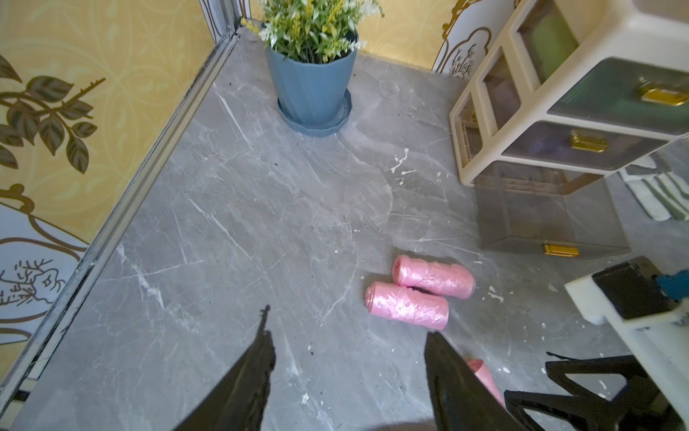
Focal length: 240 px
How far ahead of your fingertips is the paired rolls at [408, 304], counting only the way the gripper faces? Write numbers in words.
fifteen centimetres
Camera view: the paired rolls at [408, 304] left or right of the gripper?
right
